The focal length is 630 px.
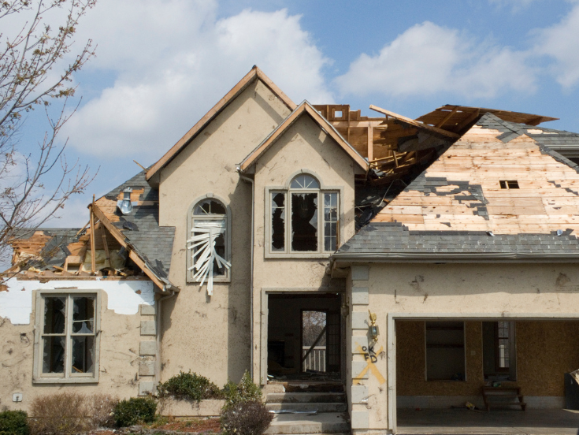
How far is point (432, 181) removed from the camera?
14.3m

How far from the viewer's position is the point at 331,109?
18.6m

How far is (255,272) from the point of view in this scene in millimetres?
15538

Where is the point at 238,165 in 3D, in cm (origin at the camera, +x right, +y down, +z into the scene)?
(-129, -132, 1577)

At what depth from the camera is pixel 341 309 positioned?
15212 millimetres

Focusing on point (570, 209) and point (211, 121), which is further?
point (211, 121)

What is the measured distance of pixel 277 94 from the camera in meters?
16.8

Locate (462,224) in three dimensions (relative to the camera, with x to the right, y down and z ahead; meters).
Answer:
(3.65, 0.14, 13.29)

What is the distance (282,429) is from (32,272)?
7.08 metres

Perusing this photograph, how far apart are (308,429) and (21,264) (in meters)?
6.61

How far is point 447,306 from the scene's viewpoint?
12788mm

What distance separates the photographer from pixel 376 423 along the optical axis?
12528mm

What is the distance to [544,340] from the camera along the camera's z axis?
663 inches

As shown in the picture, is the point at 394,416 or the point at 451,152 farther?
the point at 451,152

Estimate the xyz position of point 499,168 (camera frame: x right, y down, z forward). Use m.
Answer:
(4.87, -1.14, 14.55)

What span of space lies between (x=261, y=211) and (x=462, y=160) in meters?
5.01

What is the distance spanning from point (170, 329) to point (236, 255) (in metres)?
2.54

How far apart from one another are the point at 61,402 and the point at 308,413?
17.8ft

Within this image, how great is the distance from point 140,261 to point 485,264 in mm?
7710

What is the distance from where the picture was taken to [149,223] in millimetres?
16741

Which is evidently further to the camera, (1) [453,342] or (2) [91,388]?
(1) [453,342]
